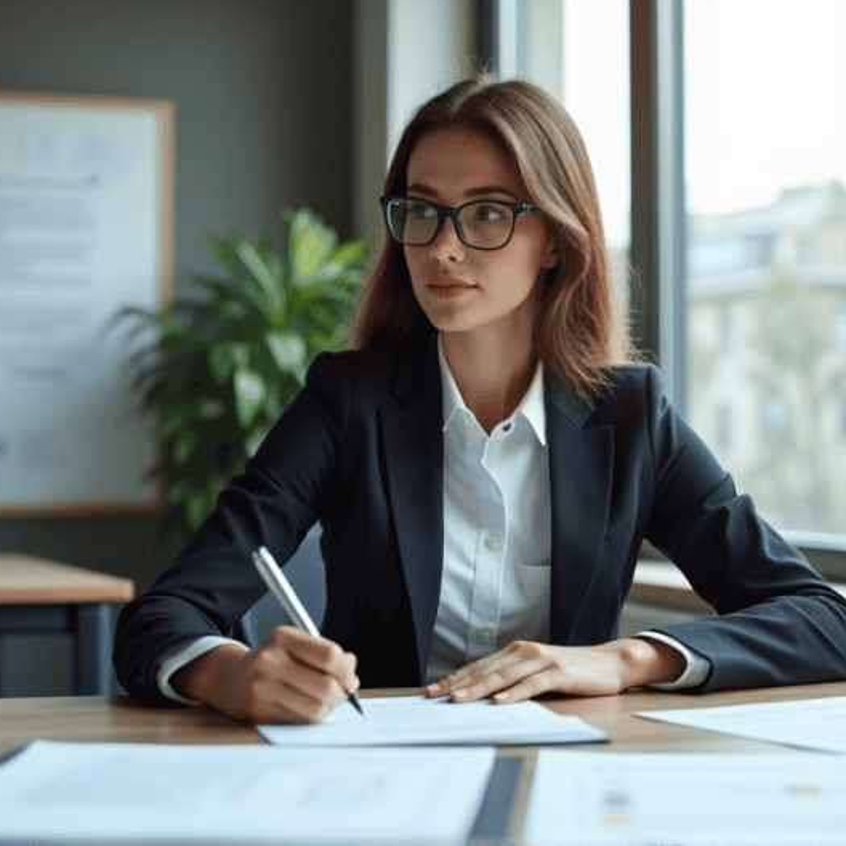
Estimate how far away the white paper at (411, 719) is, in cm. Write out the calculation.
Opposite edges: (256, 728), (589, 724)
True size ≈ 25.9 cm
Apparent size = √((589 − 256)² + (728 − 724)²) = 333 px
Focal length ≈ 1350 px
Distance = focal length × true size / apparent size = 1350 × 25.9 / 333 = 105.0 cm
